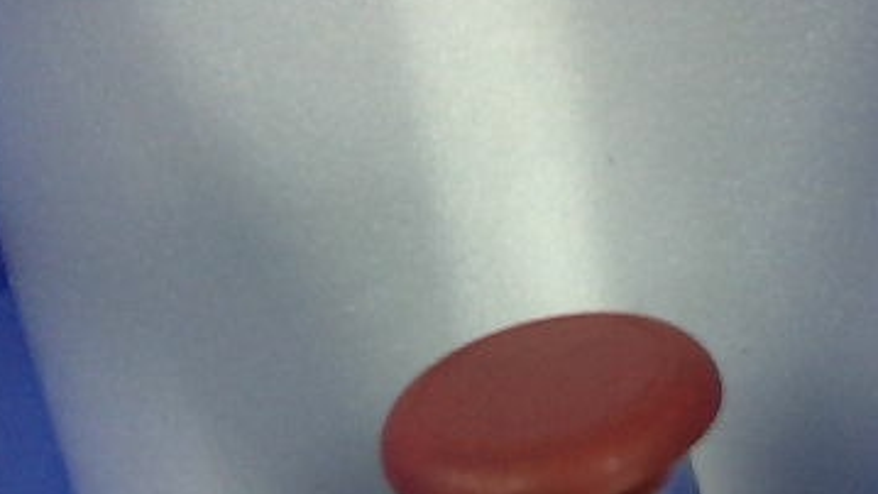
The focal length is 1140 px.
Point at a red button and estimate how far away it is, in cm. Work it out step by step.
Location: (556, 421)
Endpoints: (384, 467), (721, 383)
Span in the image = sqrt((721 - 384)**2 + (467 - 383)**2) = 347 px
True span ~ 4.1 cm
Depth = focal length * true span / span in the image = 1140 * 4.1 / 347 = 13.5 cm
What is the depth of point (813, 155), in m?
0.171
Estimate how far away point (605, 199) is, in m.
0.175
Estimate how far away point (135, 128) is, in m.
0.176
